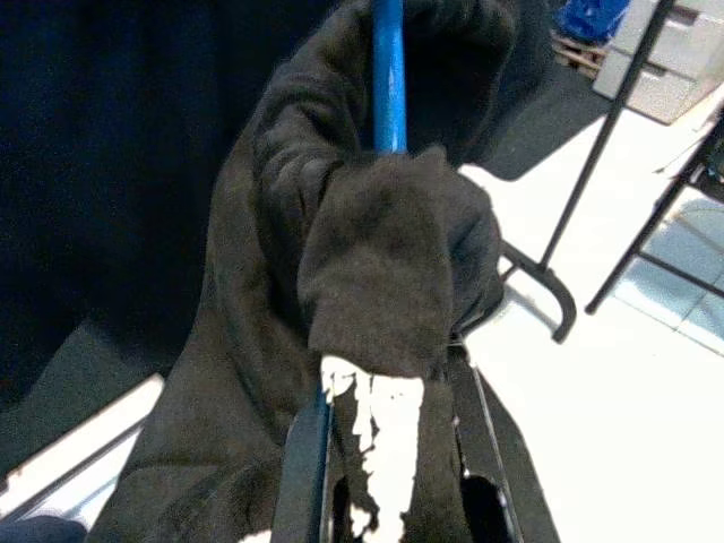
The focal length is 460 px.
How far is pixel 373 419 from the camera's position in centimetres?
6.9

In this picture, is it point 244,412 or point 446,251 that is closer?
point 446,251

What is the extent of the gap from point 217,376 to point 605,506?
0.905m

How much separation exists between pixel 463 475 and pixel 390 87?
9.3 cm

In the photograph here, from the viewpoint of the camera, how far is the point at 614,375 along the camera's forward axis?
96.3 centimetres

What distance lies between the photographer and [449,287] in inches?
2.83

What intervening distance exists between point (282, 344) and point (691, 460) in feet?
3.390

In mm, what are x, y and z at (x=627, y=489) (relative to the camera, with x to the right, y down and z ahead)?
(473, 394, 817)

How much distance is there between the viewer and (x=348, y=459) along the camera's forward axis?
6.7 centimetres

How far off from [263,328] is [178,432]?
0.036m

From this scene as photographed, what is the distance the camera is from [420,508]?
64 millimetres

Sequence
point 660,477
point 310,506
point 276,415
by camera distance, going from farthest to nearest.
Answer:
1. point 660,477
2. point 276,415
3. point 310,506

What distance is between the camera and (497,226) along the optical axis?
90 mm

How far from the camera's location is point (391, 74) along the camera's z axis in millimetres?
117

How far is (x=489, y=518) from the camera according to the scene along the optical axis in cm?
6.4

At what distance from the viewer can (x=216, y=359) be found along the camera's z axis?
0.126m

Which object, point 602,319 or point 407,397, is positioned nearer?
point 407,397

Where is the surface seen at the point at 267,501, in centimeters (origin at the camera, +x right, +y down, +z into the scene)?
(-1.7, 4.0, 8.0)

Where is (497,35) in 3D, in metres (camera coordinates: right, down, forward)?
(0.039, -0.069, 0.135)

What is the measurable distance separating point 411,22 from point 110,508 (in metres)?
0.149

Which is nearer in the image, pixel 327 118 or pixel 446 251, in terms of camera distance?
pixel 446 251

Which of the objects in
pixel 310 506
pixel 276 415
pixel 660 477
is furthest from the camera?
pixel 660 477

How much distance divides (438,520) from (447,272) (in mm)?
36
